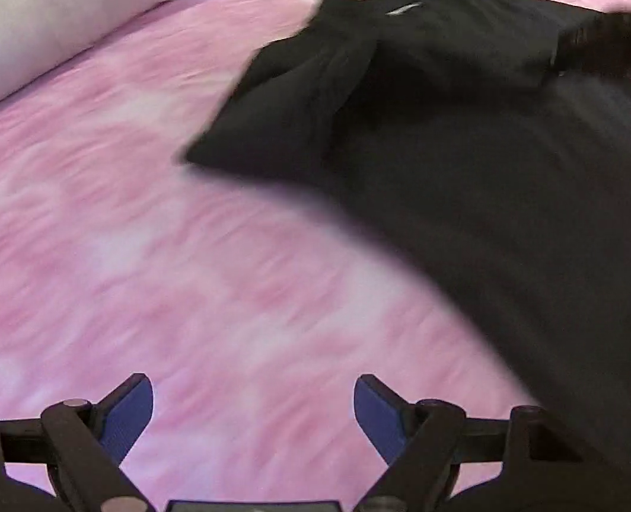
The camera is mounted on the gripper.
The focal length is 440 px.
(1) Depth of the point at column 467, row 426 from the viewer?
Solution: 9.5 centimeters
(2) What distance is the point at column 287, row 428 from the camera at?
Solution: 22.7 centimeters
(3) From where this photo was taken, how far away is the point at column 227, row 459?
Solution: 21.6 centimeters
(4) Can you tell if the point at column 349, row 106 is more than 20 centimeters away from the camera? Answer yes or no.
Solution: yes
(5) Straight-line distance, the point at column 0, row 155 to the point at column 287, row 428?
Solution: 35.4 centimeters
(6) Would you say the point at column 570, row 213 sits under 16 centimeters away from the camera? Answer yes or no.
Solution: no
